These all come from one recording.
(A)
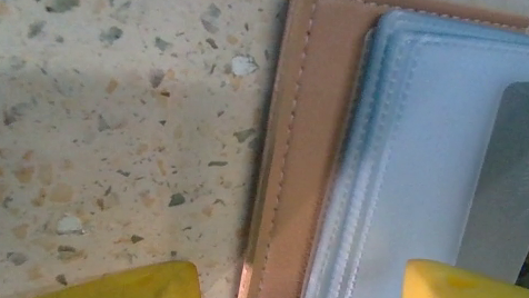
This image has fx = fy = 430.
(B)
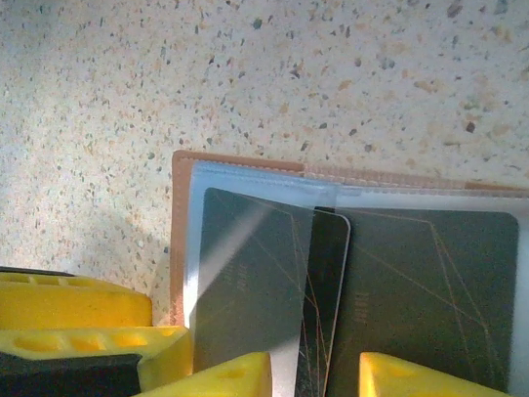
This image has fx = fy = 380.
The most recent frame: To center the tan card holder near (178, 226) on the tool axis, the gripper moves 5.3 cm to the left and 0.7 cm up.
